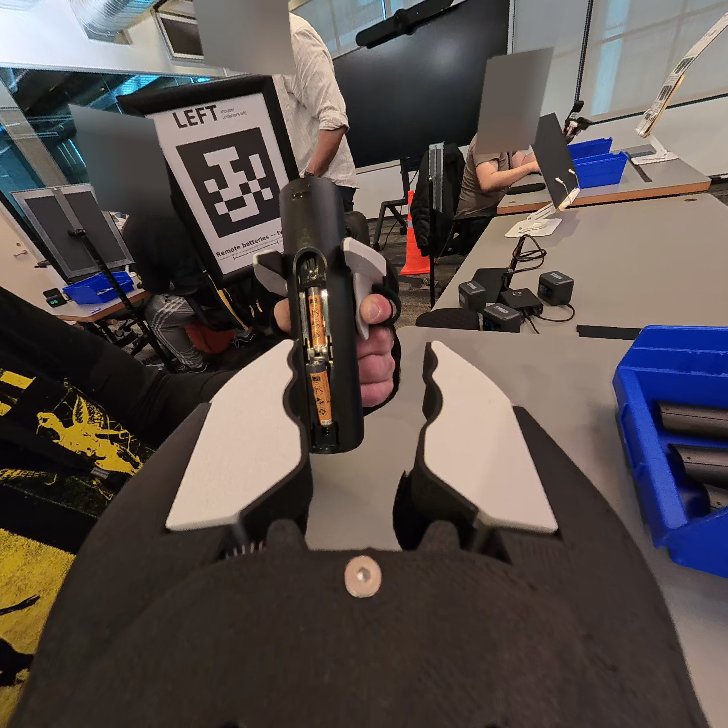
**Question:** Tell me which of pixel (x=583, y=209) and pixel (x=226, y=431) sits nearer to the lens.
(a) pixel (x=226, y=431) (b) pixel (x=583, y=209)
**Answer:** a

**Question:** Say the depth of pixel (x=592, y=132).
(a) 2.3 m (b) 3.6 m (c) 1.5 m
**Answer:** b

**Question:** If I'm looking through this camera, how far away is pixel (x=337, y=143)?
(a) 0.9 m (b) 1.4 m
**Answer:** b

**Question:** please estimate depth for pixel (x=430, y=98)
(a) 2.9 m (b) 4.6 m (c) 1.8 m
**Answer:** a

**Question:** I'd like the distance from the camera to pixel (x=487, y=243).
(a) 1.2 m (b) 0.6 m (c) 0.3 m
**Answer:** a

